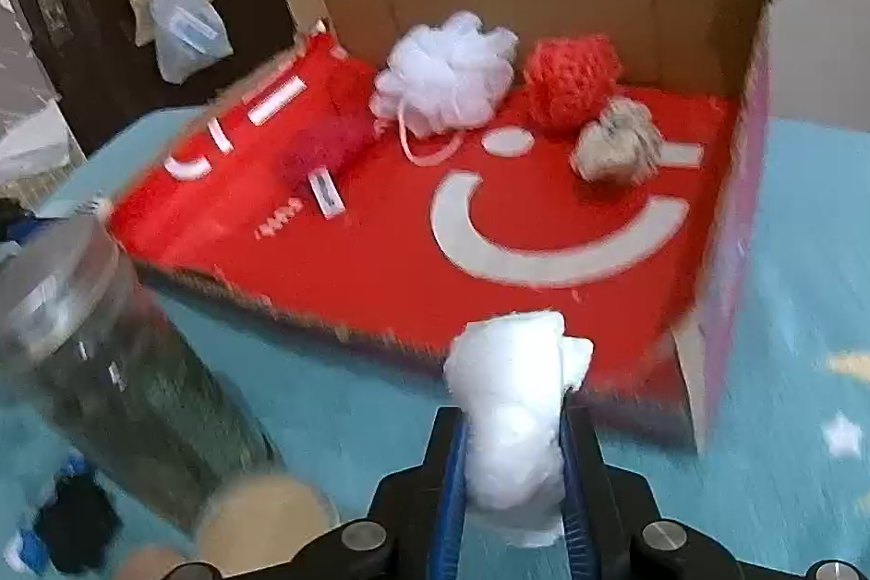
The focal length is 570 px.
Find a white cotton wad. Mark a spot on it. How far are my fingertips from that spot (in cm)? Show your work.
Where the fingertips would meet: pixel (512, 438), depth ≈ 12.9 cm
White cotton wad: pixel (513, 422), depth ≈ 10.9 cm
Ahead = object depth − fingertip depth = 10.9 − 12.9 = -2.0 cm
Right of the fingertips ≈ 0.0 cm
Down from the fingertips ≈ -0.9 cm
Distance = √(ahead² + right² + down²) = √((-2.0)² + 0.0² + (-0.9)²) = 2.2 cm
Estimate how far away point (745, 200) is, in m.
0.202
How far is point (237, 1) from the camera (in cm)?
141.0
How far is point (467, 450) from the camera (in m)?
0.110
